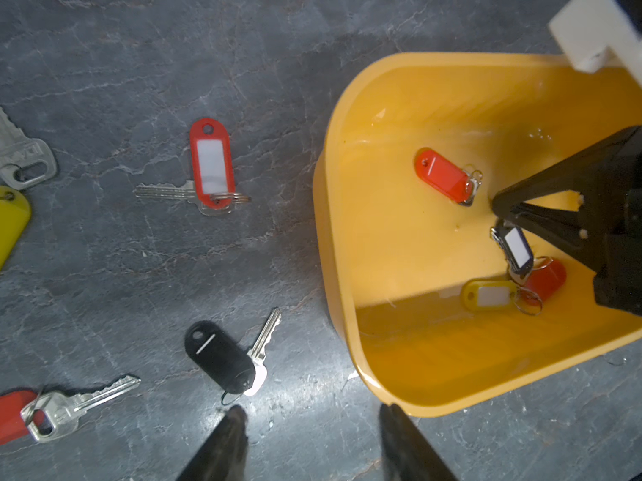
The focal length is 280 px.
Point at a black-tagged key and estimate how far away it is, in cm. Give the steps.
Position in the image: (212, 349)
Endpoints: (190, 327), (249, 387)
Size in pixels = √((249 − 190)² + (387 − 327)²) = 84 px
Actual size ≈ 5.0 cm
Distance = focal length × actual size / size in pixels = 280 × 5.0 / 84 = 16.7 cm
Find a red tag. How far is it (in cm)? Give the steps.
Position in the image: (210, 146)
Endpoints: (192, 165), (231, 161)
Size in pixels = √((231 − 192)² + (165 − 161)²) = 39 px
Actual size ≈ 2.2 cm
Distance = focal length × actual size / size in pixels = 280 × 2.2 / 39 = 15.8 cm
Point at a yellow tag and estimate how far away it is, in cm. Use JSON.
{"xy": [486, 294], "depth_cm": 22.0}
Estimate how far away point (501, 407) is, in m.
0.24
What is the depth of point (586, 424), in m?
0.27
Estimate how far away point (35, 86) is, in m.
0.14
